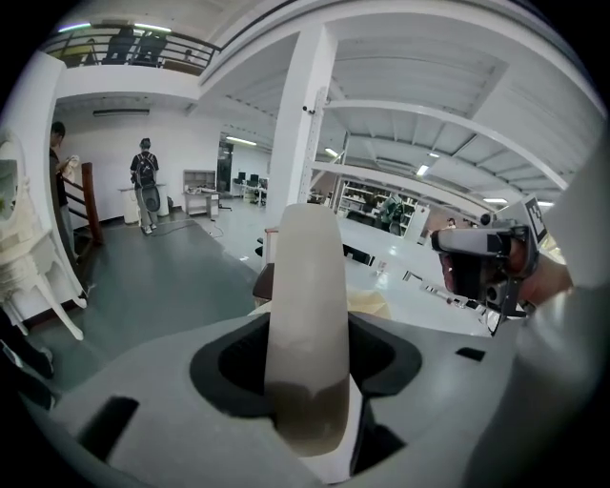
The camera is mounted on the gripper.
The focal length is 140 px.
> please estimate depth for pixel (330, 355)
0.08 m.
> depth from camera for pixel (219, 188)
4.28 m.
> Give the depth of pixel (231, 227) relative to the camera.
3.26 m.
> Along the optical axis, what's the offset from pixel (358, 227) to pixel (250, 112)?
1.45 m.
> Distance between pixel (250, 112) and pixel (310, 358) please
4.33 m.
> Let me know the depth of pixel (331, 151).
4.37 m.
> Does pixel (310, 358) fall at a range of less than 0.16 m from the camera?
Yes.
